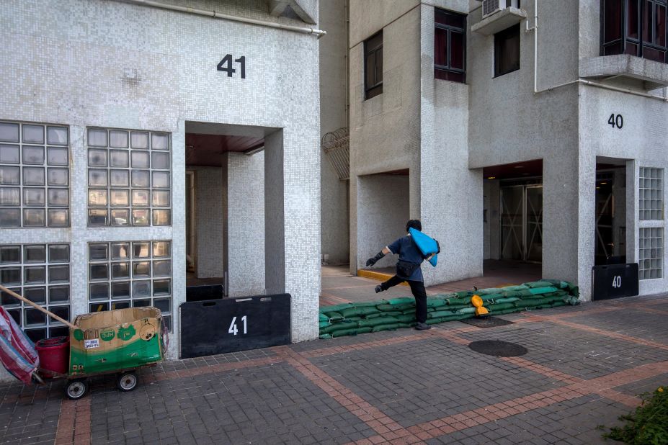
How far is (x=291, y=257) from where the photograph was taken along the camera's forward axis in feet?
23.8

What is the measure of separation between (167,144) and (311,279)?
2886mm

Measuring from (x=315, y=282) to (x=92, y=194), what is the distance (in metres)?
3.35

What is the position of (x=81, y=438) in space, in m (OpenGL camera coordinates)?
(-2.27, -1.94, -4.28)

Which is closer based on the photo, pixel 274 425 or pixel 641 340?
pixel 274 425

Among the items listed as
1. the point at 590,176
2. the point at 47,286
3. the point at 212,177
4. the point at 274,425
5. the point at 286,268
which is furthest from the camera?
the point at 212,177

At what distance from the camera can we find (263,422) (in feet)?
15.2

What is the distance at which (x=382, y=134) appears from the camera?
13625 millimetres

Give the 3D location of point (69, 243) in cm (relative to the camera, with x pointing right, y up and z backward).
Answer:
(-332, -27, -597)

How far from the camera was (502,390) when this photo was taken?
17.8 ft

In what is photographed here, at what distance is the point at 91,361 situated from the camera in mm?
5129

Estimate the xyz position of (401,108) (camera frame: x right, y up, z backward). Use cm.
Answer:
(183, 308, -1284)

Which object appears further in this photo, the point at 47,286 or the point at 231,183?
the point at 231,183

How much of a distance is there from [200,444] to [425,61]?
10.6 m

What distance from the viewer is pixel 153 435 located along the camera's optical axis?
4367 mm

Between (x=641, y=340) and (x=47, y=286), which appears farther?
(x=641, y=340)

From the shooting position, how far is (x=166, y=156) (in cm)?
657

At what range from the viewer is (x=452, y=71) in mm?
12797

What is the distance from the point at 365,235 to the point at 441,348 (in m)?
7.88

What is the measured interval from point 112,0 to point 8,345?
4.35 meters

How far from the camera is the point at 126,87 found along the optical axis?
620 centimetres

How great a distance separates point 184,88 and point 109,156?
53.0 inches

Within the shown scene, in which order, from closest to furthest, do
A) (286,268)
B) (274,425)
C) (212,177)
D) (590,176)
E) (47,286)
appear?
(274,425) < (47,286) < (286,268) < (590,176) < (212,177)
